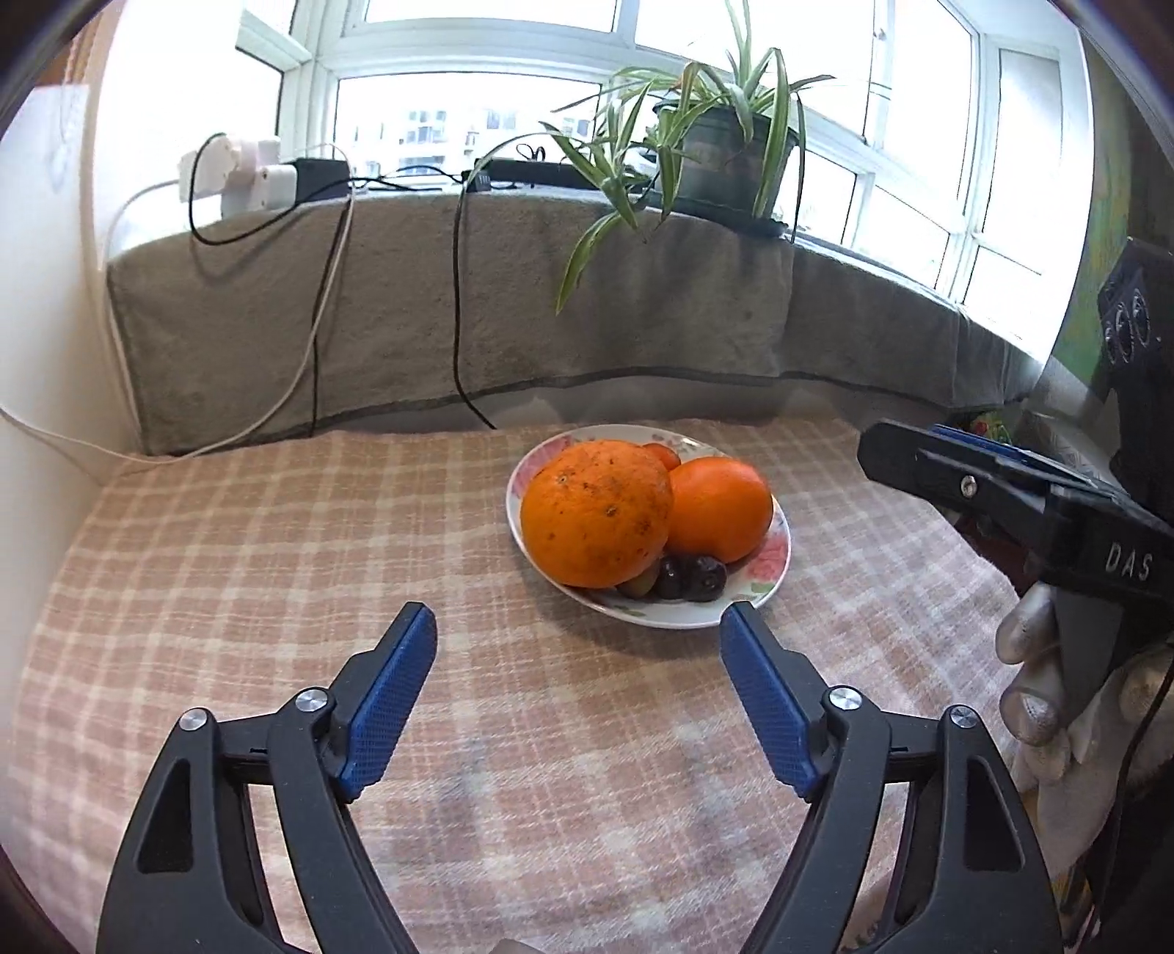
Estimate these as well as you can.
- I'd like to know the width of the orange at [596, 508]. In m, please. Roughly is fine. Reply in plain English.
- The orange at [596, 508] is roughly 0.07 metres across.
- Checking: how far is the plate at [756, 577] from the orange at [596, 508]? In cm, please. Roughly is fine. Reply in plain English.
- In the real scene, the plate at [756, 577] and the orange at [596, 508] are separated by 12 centimetres, point to point.
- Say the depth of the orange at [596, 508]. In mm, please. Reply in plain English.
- The orange at [596, 508] sits 187 millimetres from the camera.
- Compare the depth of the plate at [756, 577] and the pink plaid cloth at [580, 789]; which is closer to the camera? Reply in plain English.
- Of the plate at [756, 577] and the pink plaid cloth at [580, 789], the one in front from the camera's view is the pink plaid cloth.
